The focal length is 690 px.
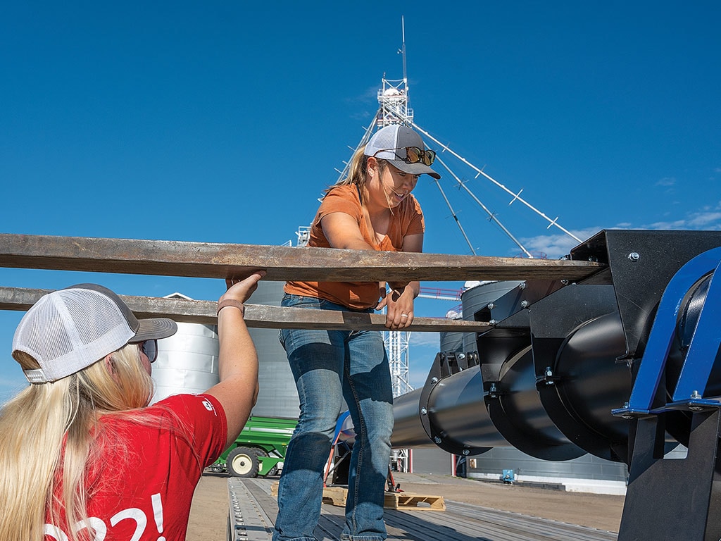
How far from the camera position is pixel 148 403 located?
135 cm

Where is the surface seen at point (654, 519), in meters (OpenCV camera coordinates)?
(0.51, 0.43, 1.21)

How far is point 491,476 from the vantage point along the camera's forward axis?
19.6m

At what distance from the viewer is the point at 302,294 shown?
2.59m

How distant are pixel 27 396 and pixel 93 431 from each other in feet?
0.48

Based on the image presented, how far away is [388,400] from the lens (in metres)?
2.64

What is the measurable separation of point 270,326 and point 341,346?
0.45 metres

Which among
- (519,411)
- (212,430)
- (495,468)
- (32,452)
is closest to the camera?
(32,452)

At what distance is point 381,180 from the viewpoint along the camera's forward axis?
258 centimetres

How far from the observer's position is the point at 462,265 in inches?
65.7

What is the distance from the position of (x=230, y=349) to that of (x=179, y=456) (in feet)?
0.91

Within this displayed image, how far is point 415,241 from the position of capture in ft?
9.16

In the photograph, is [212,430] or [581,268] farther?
[581,268]

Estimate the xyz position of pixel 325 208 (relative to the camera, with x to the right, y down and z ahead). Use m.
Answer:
(-0.12, -0.22, 2.45)

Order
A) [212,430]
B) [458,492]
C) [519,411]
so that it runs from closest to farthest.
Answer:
[212,430] → [519,411] → [458,492]

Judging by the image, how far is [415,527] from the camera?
3551 mm

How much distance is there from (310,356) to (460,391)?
88cm

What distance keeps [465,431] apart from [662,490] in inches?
74.1

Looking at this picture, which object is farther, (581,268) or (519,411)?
(519,411)

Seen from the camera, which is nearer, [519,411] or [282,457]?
[519,411]

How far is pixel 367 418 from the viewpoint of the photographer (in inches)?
103

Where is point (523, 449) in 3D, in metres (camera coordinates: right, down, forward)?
(0.59, 0.65, 2.49)

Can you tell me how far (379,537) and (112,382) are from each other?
1.56m
